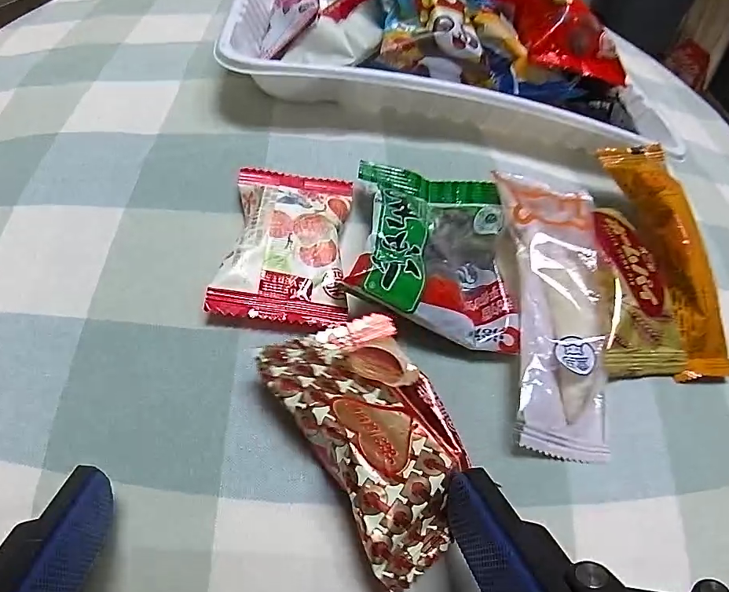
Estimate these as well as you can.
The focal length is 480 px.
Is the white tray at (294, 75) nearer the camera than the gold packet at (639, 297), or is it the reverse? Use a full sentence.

Looking at the white tray at (294, 75) and the gold packet at (639, 297), what sits nearer the lens is the gold packet.

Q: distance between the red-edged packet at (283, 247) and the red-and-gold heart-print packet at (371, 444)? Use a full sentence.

A straight line from the red-edged packet at (283, 247) to the red-and-gold heart-print packet at (371, 444) would be 7.2cm long.

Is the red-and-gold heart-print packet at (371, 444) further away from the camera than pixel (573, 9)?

No

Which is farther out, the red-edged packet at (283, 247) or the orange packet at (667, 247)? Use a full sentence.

Between the red-edged packet at (283, 247) and the orange packet at (667, 247), the object deeper in the scene is the orange packet.

